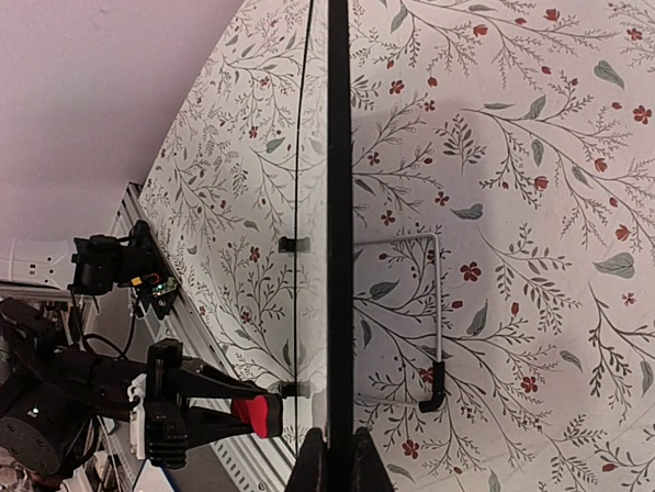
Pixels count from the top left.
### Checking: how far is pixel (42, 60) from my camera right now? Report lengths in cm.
Somewhere near 44.8 centimeters.

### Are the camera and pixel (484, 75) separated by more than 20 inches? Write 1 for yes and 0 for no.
0

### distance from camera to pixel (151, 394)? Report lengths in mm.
It's about 258 millimeters away.

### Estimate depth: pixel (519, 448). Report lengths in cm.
24.4 centimeters or so.

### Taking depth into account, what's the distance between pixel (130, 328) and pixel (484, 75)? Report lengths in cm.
About 69.7 centimeters.

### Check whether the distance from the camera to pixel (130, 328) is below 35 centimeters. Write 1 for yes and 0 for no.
0

